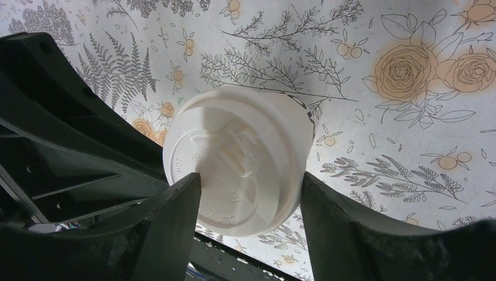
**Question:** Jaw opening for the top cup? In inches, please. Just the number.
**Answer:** 3.2

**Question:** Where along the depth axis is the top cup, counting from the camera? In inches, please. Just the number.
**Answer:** 5.0

